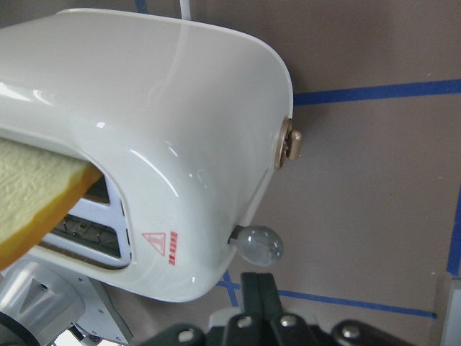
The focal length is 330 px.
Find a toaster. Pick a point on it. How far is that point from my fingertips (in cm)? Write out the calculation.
Where the fingertips would meet: at (257, 296), depth ≈ 16.0 cm
Toaster: at (176, 106), depth ≈ 15.6 cm
Forward = object depth - fingertip depth = 15.6 - 16.0 = -0.4 cm
Right of the fingertips ≈ -3.8 cm
Down from the fingertips ≈ -9.0 cm
Straight-line distance = √(forward² + right² + down²) = √((-0.4)² + (-3.8)² + (-9.0)²) = 9.8 cm
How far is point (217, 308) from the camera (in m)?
0.476
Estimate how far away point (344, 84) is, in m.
0.250
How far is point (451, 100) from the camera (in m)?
0.232
